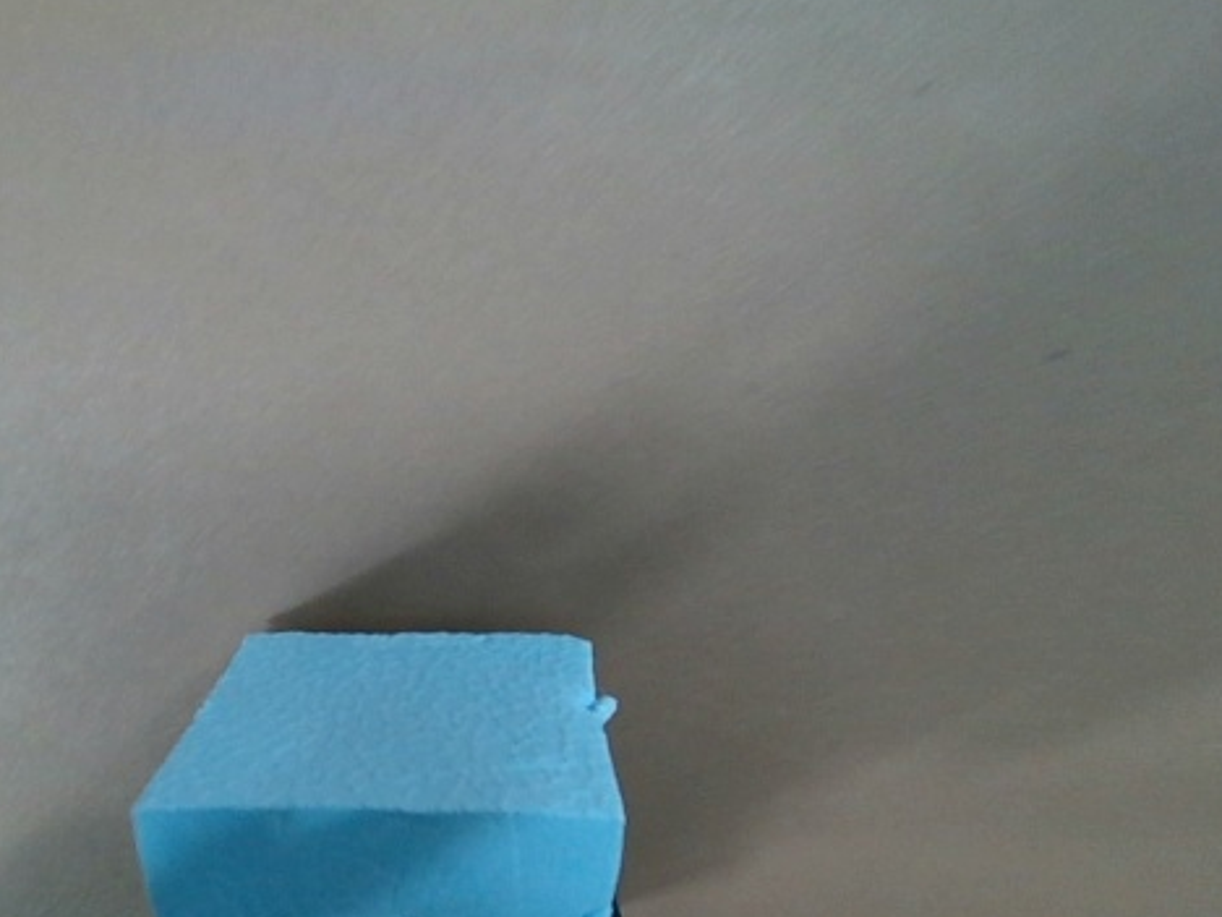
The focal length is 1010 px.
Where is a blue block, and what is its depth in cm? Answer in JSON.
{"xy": [379, 829], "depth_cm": 11.6}
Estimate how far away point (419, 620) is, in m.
0.177
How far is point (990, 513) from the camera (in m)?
0.167
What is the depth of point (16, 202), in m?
0.162
